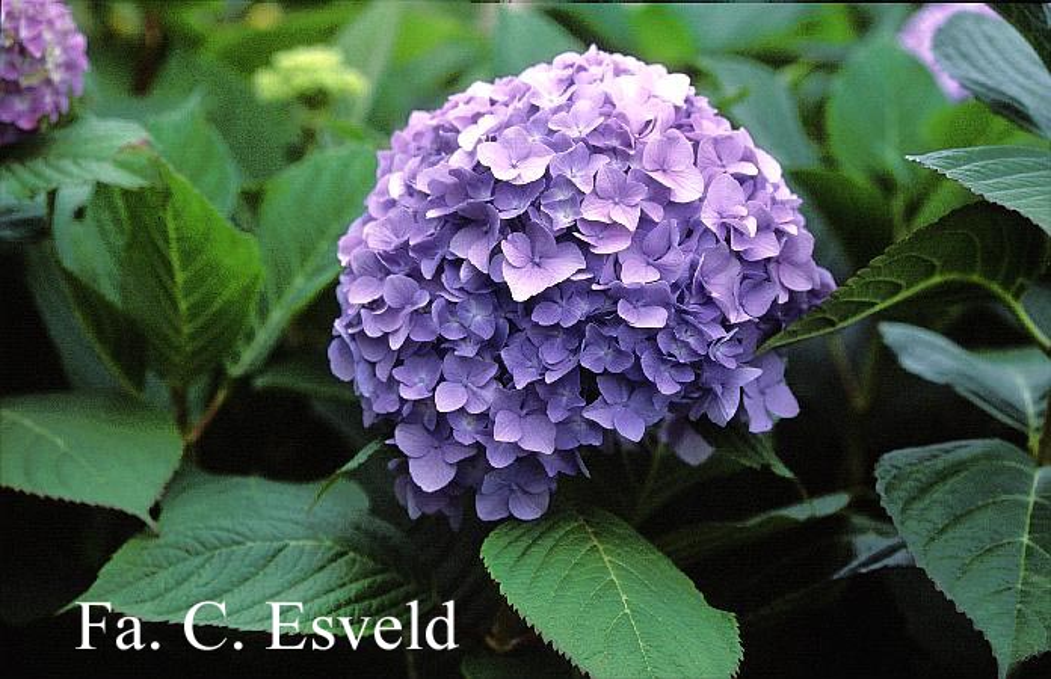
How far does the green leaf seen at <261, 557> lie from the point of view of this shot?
71.8 centimeters.
